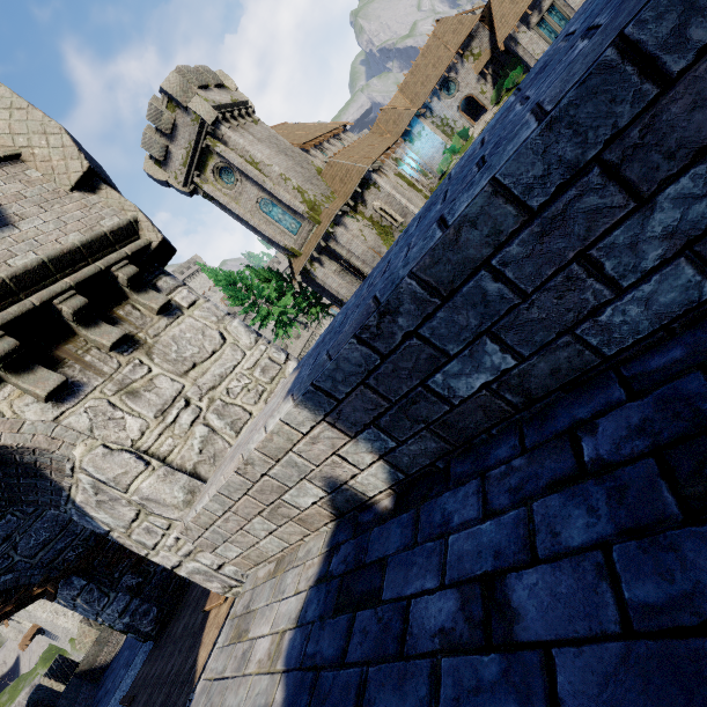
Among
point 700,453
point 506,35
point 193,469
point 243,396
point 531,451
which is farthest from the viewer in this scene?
point 506,35

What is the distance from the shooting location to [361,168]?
28.8 m

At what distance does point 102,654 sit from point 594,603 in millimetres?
22838

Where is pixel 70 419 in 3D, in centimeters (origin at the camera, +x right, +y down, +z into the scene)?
(-337, 79, 443)

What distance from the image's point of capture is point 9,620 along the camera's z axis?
41.0 m

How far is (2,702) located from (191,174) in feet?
259

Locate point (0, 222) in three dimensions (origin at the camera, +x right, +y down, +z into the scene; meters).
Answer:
(-4.63, -1.71, 4.90)

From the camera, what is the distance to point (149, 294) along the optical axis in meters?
5.95

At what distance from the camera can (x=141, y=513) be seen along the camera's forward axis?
466cm

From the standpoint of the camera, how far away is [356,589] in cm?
239

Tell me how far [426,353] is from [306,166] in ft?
109

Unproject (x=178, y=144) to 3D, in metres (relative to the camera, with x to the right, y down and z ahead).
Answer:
(-13.04, -15.66, 27.91)

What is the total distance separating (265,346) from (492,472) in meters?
5.43

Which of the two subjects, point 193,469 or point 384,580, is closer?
point 384,580

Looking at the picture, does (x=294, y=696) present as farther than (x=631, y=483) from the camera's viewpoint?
Yes

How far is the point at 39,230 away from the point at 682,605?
7.07 meters

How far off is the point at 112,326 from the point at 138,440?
5.63ft

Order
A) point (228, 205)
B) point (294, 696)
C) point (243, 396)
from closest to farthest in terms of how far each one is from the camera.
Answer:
point (294, 696) → point (243, 396) → point (228, 205)

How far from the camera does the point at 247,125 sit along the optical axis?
2940 cm

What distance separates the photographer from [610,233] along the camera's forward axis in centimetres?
134

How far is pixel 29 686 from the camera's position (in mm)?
52038

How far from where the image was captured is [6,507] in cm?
516

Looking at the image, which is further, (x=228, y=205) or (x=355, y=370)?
(x=228, y=205)
